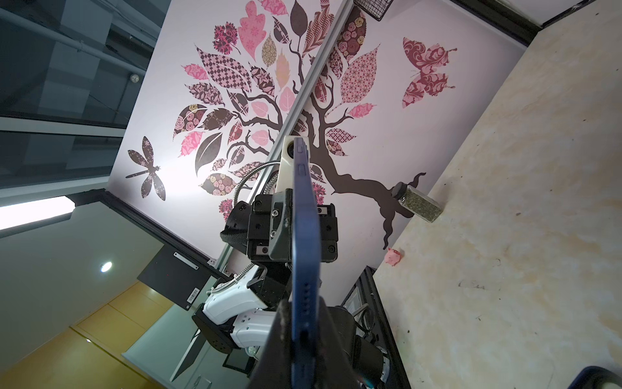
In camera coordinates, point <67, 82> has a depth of 183.9 centimeters.
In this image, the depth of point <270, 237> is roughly 22.4 centimeters.
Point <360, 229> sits 70.4 centimeters from the camera.
